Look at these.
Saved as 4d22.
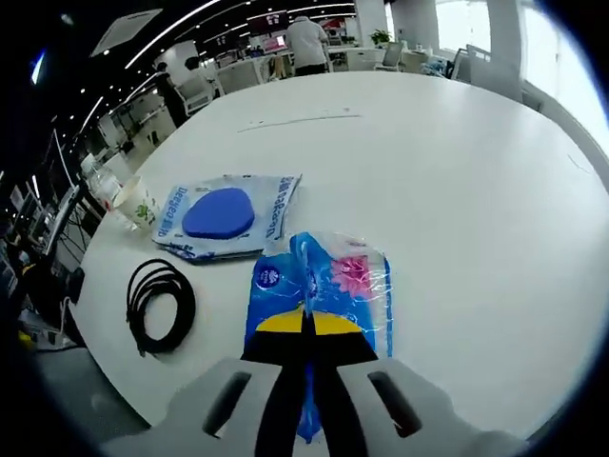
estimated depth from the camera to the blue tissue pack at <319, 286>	11.3 centimetres
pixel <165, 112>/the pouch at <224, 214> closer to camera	the pouch at <224, 214>
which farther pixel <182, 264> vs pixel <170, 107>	pixel <170, 107>
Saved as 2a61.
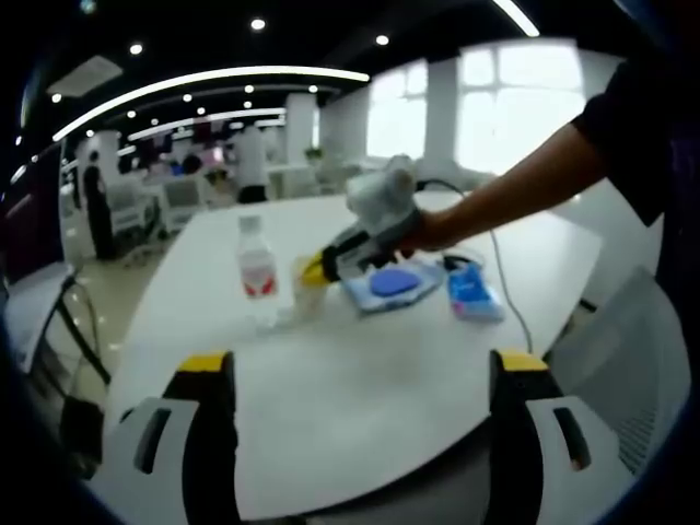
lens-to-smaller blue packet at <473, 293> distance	40.8 centimetres
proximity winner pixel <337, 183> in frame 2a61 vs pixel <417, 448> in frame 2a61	pixel <417, 448> in frame 2a61
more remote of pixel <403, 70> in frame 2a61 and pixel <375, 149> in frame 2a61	pixel <375, 149> in frame 2a61
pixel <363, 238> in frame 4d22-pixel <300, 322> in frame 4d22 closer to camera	pixel <300, 322> in frame 4d22
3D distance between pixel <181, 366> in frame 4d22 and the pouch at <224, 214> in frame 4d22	18.4 centimetres
